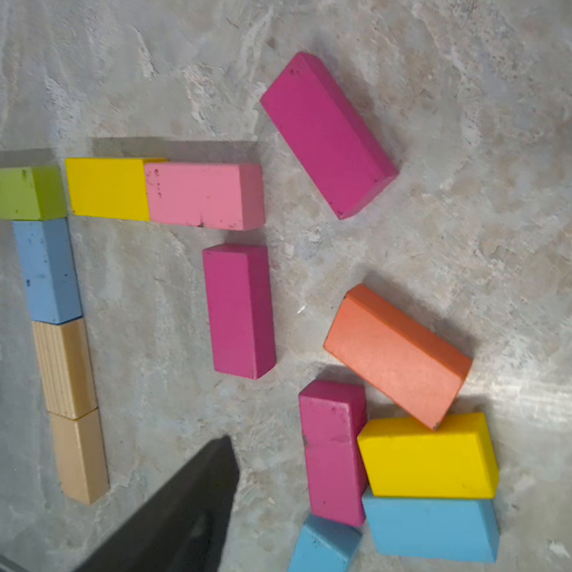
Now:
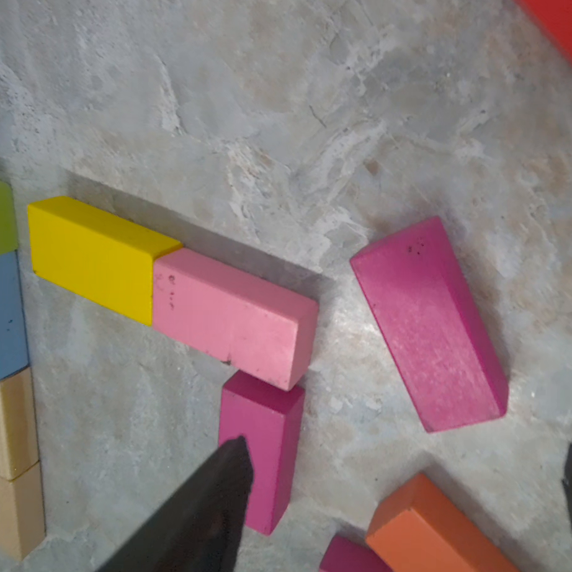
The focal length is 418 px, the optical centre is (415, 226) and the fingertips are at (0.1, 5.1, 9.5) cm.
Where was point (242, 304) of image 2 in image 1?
[202, 169]
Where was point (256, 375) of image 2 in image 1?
[221, 227]
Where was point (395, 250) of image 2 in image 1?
[284, 78]
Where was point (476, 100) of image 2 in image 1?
out of view
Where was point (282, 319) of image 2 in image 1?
[228, 168]
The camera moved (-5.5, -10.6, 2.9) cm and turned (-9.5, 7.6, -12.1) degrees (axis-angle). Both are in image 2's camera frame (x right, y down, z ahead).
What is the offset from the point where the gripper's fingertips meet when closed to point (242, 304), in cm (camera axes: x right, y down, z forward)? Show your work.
Match in image 1: (202, 169)
Lens distortion: small
Without the rotation = (202, 169) rotated by (9.5, -7.6, 12.1) degrees = (141, 32)
Shift in y = 32 - 304 = -272 px
Pixels from centre = 32 - 226 = -194 px
Depth = (focal length * move down - pixels from centre * move ahead) / shift = (418 * (-10.6) - (-194) * 2.9) / (-272) = (-4430.8 - (-562.6)) / (-272) = -3868.2 / (-272) = 14.2 cm
Right of the camera ≈ -5.9 cm
Down from the camera ≈ 2.5 cm
From the fingertips = (right, down, depth) - fingertips = (-5.9, 2.5, 14.2) - (0.1, 5.1, 9.5) = (-6.0, -2.6, 4.7) cm
Between the fingers? no
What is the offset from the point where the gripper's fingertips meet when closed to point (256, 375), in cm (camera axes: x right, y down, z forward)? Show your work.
Match in image 1: (221, 227)
Lens distortion: small
Without the rotation = (221, 227) rotated by (9.5, -7.6, 12.1) degrees = (156, 104)
Shift in y = 104 - 375 = -271 px
Pixels from centre = 104 - 226 = -122 px
Depth = (focal length * move down - pixels from centre * move ahead) / shift = (418 * (-10.6) - (-122) * 2.9) / (-271) = (-4430.8 - (-353.8)) / (-271) = -4077 / (-271) = 15.0 cm
Right of the camera ≈ -5.7 cm
Down from the camera ≈ 5.0 cm
From the fingertips = (right, down, depth) - fingertips = (-5.7, 5.0, 15.0) - (0.1, 5.1, 9.5) = (-5.8, -0.1, 5.5) cm
Between the fingers? no
